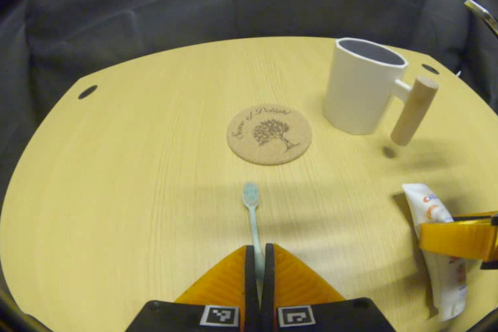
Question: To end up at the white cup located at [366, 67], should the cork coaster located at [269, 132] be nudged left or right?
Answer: Right.

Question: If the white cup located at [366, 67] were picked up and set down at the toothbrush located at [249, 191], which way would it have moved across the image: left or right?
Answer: Left.

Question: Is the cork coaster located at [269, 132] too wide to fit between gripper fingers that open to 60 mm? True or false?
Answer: True.

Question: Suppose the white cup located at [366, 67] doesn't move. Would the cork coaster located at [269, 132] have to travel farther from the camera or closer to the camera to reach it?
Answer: Closer.

